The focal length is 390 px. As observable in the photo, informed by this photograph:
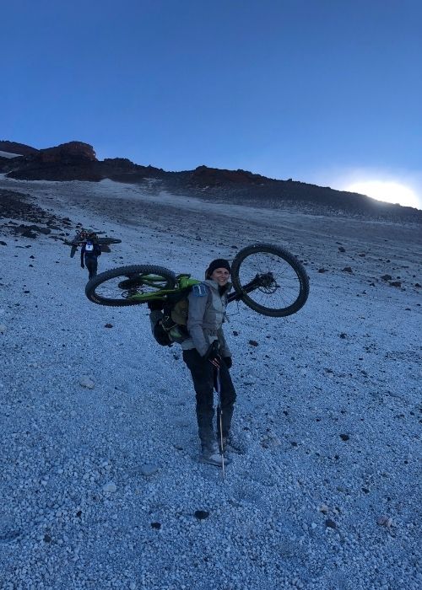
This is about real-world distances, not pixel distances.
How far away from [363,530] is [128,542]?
242cm

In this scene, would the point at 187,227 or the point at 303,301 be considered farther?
the point at 187,227

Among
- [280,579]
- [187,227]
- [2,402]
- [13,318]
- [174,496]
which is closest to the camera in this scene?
[280,579]

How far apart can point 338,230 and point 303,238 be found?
23.9 feet

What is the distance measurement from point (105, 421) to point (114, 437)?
0.35m

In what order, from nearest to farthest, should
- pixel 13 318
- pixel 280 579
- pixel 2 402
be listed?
pixel 280 579
pixel 2 402
pixel 13 318

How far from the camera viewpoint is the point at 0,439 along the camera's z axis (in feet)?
15.3

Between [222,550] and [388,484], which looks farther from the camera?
[388,484]

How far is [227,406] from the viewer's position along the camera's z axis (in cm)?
517

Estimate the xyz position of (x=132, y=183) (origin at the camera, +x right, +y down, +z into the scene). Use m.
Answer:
(-12.51, -17.91, 63.16)

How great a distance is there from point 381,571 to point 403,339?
7.19m

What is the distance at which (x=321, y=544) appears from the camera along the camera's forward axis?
156 inches

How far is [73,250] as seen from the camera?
39.2ft

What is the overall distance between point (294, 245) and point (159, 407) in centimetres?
2190

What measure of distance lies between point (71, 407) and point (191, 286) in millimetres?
2452

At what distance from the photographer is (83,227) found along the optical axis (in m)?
24.3

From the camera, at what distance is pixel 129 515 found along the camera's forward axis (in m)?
3.98

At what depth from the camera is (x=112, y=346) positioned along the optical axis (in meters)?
7.67

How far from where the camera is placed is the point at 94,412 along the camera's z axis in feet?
17.9

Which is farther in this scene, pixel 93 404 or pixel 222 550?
pixel 93 404

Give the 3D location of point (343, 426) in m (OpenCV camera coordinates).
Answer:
(1.98, 1.97, 5.88)

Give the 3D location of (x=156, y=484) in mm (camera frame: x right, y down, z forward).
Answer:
(-608, 2116, 4402)

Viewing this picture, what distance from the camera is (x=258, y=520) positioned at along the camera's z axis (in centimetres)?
411
